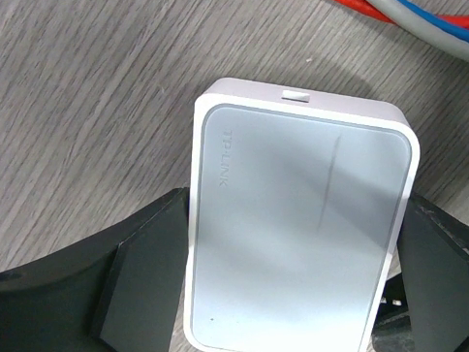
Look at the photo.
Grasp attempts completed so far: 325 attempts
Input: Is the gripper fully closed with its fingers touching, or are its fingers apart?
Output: Its fingers are apart.
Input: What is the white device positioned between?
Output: The white device is between the two black gripper fingers.
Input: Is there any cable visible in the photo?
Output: Yes, there is.
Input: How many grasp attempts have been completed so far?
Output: So far, 325 grasp attempts have been completed.
